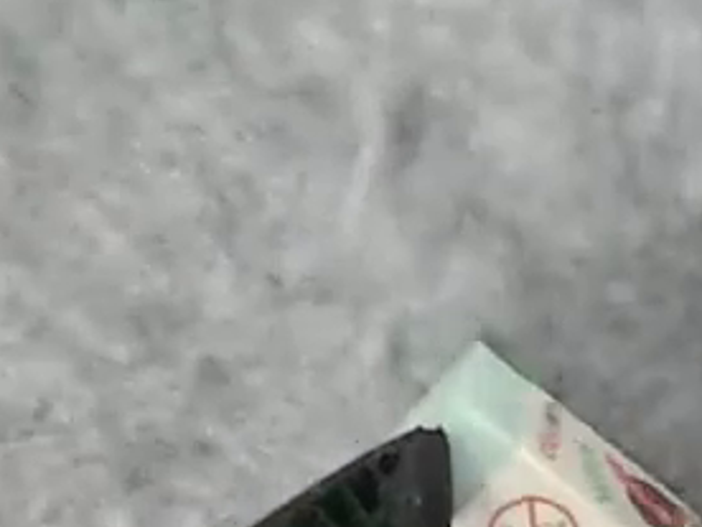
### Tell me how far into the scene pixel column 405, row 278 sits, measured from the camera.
The camera is 5.1 inches from pixel column 405, row 278.

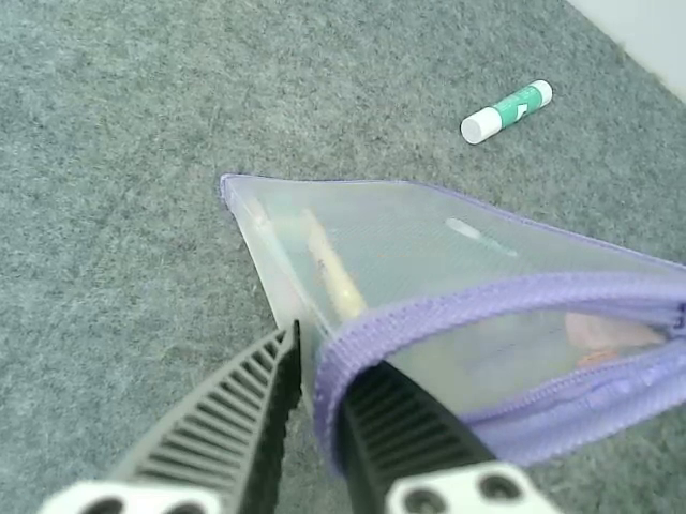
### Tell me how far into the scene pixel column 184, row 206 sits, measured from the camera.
The camera is 11.1 inches from pixel column 184, row 206.

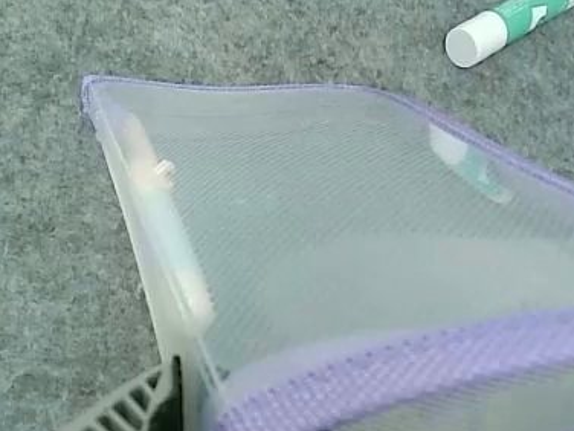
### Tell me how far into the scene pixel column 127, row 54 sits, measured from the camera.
The camera is 11.6 inches from pixel column 127, row 54.

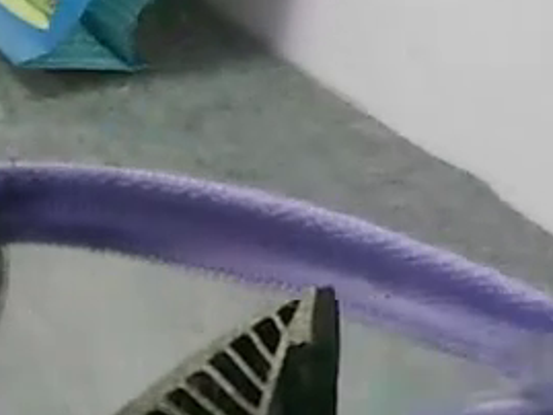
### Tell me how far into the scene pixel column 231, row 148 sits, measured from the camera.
The camera is 18.7 inches from pixel column 231, row 148.

